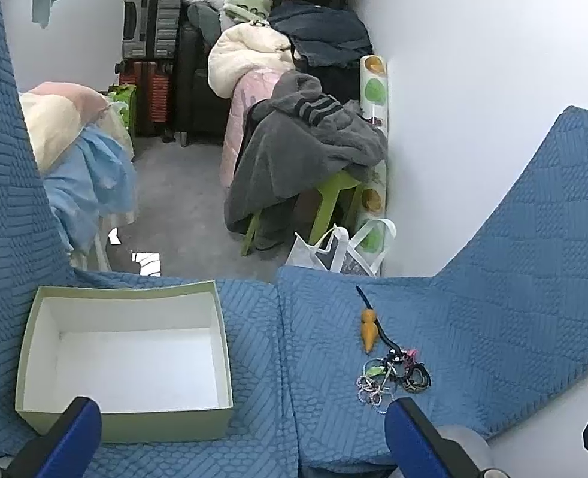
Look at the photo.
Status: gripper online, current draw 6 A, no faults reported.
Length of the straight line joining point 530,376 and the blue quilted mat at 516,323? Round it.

0.10 m

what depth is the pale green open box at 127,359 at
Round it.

0.46 m

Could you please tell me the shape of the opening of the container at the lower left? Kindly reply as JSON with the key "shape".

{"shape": "rectangular"}

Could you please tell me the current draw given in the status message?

The current draw is 6 A.

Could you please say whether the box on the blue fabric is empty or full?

The box appears to be empty.

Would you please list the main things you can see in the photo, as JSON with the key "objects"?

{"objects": ["box", "blue quilted fabric", "orange carrot-shaped item", "tangle of small bands or loops", "grey clothing", "green stool or chair", "white bag", "suitcases", "gripper fingers"]}

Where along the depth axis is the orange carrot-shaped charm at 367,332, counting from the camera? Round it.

0.60 m

